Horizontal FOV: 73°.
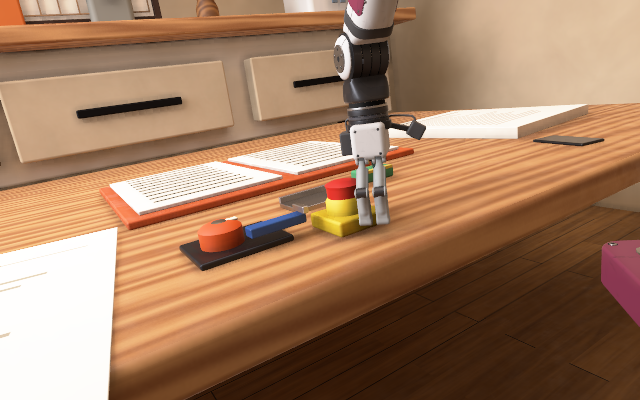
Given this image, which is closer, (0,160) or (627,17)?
(0,160)

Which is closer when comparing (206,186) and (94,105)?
(206,186)

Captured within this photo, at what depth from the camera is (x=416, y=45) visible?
3745mm

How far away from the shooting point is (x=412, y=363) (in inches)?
60.76

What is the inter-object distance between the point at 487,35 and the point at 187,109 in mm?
2290

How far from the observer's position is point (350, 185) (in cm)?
66.6

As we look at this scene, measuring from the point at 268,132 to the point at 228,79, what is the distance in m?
0.348

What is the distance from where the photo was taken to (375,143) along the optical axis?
64.0 cm

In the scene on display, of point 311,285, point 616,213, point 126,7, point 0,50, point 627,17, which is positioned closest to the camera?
point 311,285

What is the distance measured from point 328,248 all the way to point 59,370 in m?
0.347

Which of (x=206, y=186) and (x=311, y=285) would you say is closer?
(x=311, y=285)

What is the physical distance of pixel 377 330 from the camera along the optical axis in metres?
1.776

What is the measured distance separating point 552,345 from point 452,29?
2636 mm

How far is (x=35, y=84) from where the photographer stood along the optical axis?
1.715m

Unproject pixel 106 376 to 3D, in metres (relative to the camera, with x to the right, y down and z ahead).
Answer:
(-0.191, 0.158, 0.386)

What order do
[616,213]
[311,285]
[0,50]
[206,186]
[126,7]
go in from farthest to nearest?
[616,213]
[126,7]
[0,50]
[206,186]
[311,285]

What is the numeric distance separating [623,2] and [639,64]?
13.97 inches

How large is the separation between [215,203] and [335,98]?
165.6 centimetres

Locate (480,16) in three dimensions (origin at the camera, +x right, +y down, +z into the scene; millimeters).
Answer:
(1174, -1342, 3161)

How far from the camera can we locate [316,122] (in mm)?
2530

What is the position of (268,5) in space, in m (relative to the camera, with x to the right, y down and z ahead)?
(-0.397, -1.499, 3.331)

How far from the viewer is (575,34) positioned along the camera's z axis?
2.651 metres

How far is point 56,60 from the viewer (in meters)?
1.819
